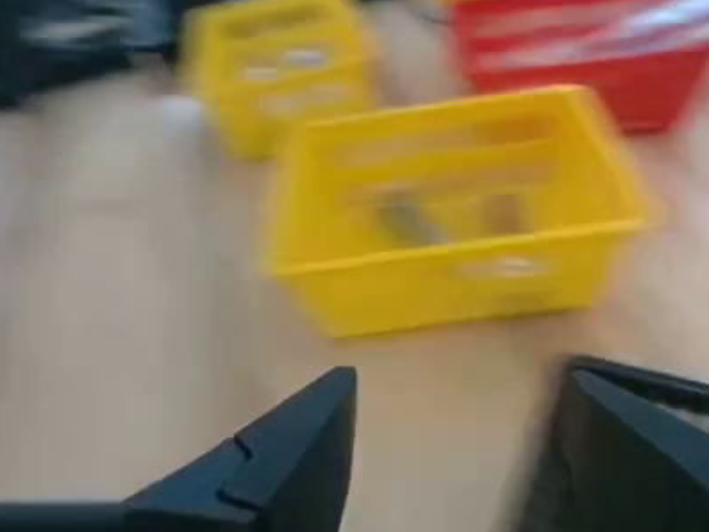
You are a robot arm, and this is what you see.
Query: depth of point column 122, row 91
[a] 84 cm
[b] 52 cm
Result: b
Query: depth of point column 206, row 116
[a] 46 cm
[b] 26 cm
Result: a
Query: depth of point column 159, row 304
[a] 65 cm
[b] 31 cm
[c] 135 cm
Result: b
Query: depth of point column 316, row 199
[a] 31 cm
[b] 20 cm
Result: a
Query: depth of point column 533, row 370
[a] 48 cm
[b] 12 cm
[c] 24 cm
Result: c
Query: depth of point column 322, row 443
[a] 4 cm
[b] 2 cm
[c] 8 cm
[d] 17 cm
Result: c
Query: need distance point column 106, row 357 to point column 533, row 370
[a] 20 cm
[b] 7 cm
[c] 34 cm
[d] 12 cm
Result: a
